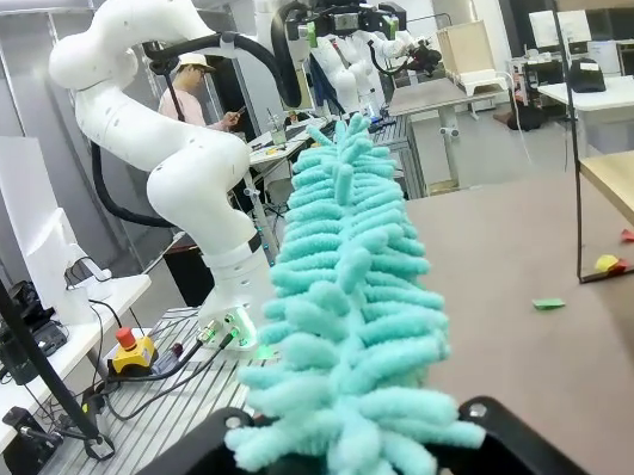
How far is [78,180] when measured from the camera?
3556 millimetres

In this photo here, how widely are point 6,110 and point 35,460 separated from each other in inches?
126.04

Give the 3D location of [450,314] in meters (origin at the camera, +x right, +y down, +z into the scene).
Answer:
(0.168, 0.097, 0.519)

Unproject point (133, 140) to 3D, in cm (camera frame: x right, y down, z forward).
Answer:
(-32.4, -17.0, 69.8)

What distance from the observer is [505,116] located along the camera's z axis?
4388 millimetres

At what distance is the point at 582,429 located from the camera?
30.0cm

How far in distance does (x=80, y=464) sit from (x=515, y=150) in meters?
3.907

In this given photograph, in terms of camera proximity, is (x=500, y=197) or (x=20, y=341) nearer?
(x=20, y=341)

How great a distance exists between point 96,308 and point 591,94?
1.850 meters

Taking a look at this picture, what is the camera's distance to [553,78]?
3881 millimetres

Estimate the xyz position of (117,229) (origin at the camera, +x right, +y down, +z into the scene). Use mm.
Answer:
(-2038, -76, 4083)

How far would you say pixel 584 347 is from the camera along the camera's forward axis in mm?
383

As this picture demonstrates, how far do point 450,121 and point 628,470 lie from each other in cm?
194.0

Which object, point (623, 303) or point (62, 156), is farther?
point (62, 156)

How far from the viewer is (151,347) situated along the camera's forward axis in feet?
2.844

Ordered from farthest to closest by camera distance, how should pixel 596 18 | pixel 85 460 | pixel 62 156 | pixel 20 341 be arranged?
pixel 596 18 > pixel 62 156 > pixel 85 460 > pixel 20 341

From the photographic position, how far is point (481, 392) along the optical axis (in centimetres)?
38.7

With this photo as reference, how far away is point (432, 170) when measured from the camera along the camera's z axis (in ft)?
10.674

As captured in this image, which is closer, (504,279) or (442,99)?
(504,279)

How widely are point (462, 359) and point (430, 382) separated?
0.151 feet

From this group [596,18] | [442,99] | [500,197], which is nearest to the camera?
[500,197]

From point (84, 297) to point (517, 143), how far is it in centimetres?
392.4

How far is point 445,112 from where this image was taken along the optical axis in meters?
1.992
